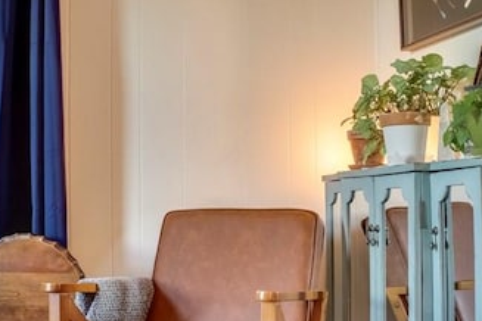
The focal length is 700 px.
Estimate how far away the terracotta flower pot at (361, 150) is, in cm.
263.1
